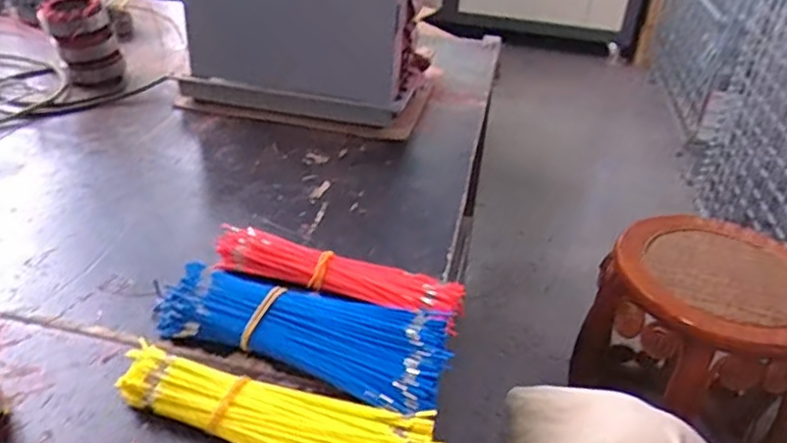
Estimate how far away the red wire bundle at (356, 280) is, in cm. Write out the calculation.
Edge pixels: (217, 240), (460, 310)
True size ~ 24.4 cm
Apparent size = sqrt((460 - 217)**2 + (310 - 240)**2) = 253 px
Focal length ~ 640 px
Depth = focal length * true size / apparent size = 640 * 24.4 / 253 = 61.7 cm
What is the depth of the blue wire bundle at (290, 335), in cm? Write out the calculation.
Edge pixels: (159, 301), (444, 371)
True size ~ 25.0 cm
Apparent size = sqrt((444 - 159)**2 + (371 - 301)**2) = 293 px
Depth = focal length * true size / apparent size = 640 * 25.0 / 293 = 54.6 cm
